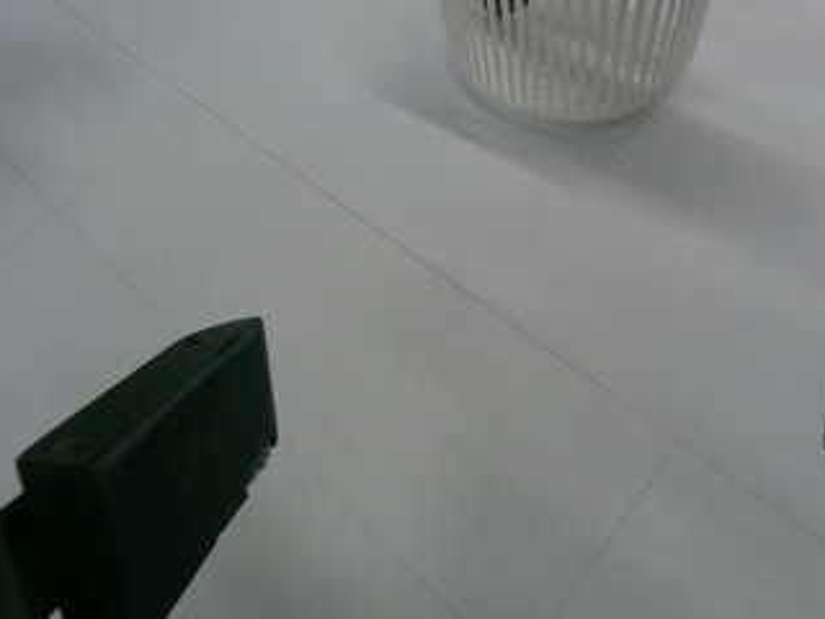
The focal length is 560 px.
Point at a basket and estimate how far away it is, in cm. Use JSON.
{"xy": [576, 45], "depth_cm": 23.3}
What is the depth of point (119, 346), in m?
0.241
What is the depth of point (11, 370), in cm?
24.1
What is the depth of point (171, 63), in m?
0.337
